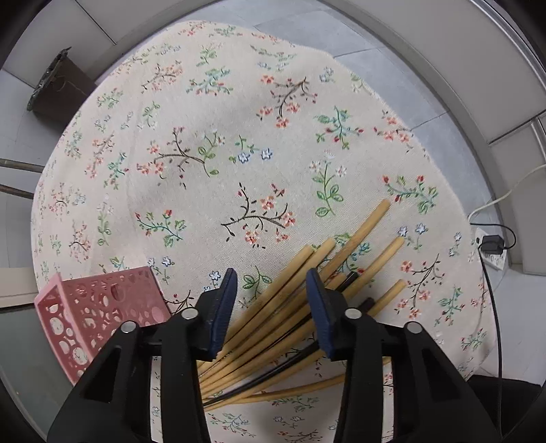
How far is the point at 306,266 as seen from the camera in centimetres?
15.1

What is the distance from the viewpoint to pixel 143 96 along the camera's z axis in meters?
0.17

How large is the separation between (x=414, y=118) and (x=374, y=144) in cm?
44.7

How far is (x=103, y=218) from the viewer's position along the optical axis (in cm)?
16.7

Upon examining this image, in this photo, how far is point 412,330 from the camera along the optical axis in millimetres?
61

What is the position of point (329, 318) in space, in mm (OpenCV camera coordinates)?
(23, 39, 76)

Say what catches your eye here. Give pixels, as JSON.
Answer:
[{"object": "fanned bamboo chopsticks", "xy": [307, 289]}]

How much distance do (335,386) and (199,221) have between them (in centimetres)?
19.3

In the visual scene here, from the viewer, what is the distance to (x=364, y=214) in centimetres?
15.2

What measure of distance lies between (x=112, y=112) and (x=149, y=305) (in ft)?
0.75

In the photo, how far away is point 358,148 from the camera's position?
0.513 ft

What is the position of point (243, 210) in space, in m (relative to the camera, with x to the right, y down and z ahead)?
(-0.022, -0.009, 0.161)

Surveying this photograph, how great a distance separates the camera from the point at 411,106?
419 mm

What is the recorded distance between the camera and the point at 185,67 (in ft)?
0.56

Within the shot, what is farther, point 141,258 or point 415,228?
point 141,258

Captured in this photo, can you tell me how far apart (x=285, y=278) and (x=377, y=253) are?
0.07 meters
